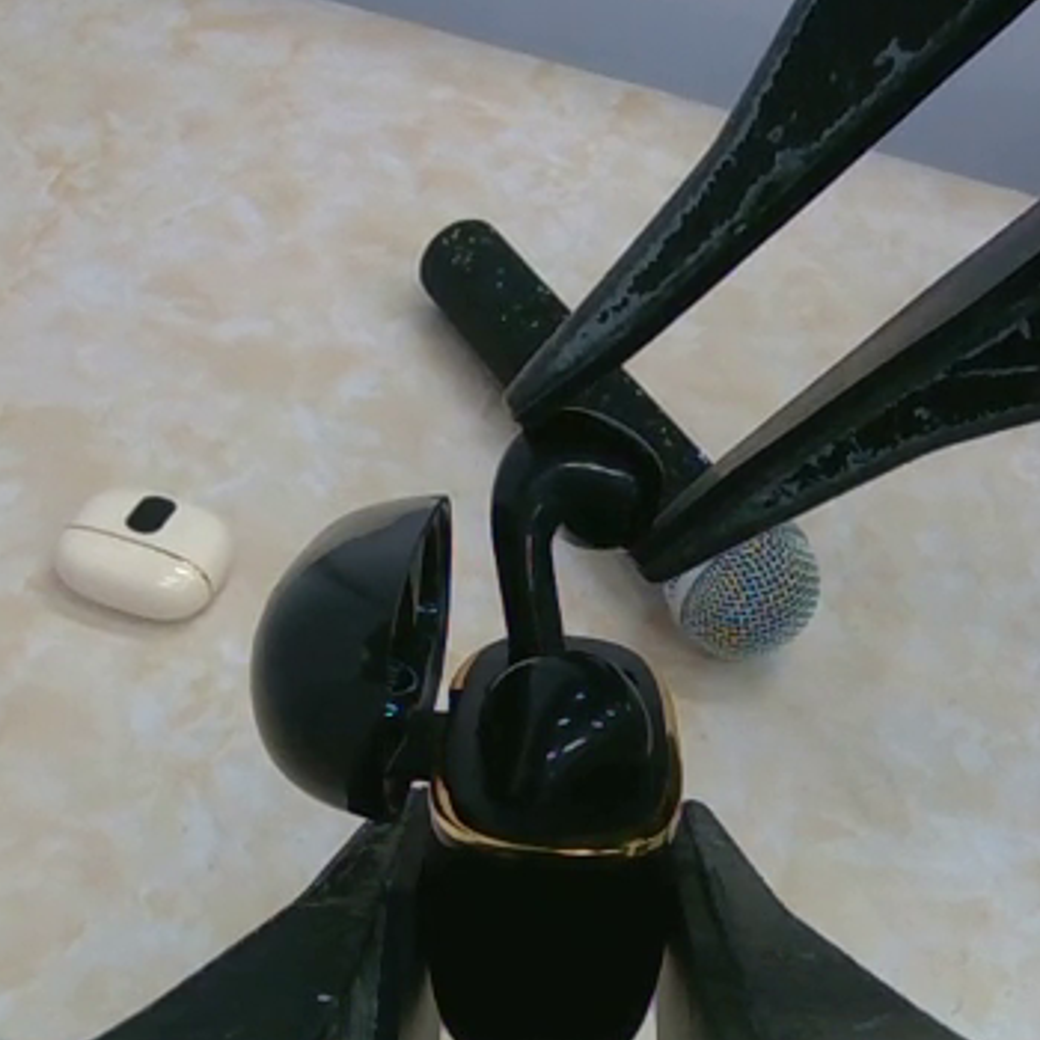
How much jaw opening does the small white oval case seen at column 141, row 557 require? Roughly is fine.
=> 53 millimeters
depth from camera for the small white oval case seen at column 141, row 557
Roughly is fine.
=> 408 millimeters
